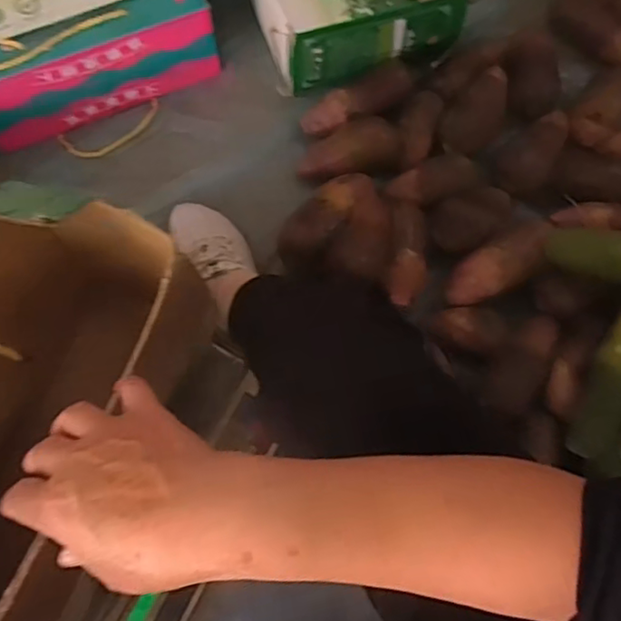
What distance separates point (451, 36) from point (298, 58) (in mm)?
234

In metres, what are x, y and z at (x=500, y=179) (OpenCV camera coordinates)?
(0.274, -0.190, 0.826)

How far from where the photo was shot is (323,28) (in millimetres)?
753

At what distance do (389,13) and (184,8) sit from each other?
27.5 centimetres

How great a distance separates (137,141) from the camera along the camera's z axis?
0.830 m

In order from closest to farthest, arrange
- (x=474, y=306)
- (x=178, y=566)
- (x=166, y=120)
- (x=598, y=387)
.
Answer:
1. (x=178, y=566)
2. (x=598, y=387)
3. (x=474, y=306)
4. (x=166, y=120)

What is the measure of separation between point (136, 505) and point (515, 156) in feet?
2.382

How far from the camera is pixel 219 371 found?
65.9 centimetres

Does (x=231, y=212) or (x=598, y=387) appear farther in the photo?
(x=231, y=212)

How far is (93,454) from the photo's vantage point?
11.72 inches

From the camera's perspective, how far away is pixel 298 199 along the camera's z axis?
0.833 m

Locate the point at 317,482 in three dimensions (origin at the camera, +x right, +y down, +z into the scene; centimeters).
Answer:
(0.4, 7.9, 28.1)

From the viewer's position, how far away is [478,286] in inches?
29.65

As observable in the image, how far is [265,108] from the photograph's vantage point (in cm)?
85.4

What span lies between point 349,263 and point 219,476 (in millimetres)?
441

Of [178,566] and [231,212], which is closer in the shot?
[178,566]

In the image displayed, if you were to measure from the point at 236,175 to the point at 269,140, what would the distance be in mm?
73

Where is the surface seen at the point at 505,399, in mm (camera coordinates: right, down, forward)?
(242, 108, 736)

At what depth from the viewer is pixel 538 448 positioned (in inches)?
27.95

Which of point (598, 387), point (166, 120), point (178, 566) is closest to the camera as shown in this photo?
point (178, 566)

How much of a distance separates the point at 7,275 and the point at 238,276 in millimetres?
282

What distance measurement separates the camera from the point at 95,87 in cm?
77.1

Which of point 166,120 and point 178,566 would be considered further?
point 166,120
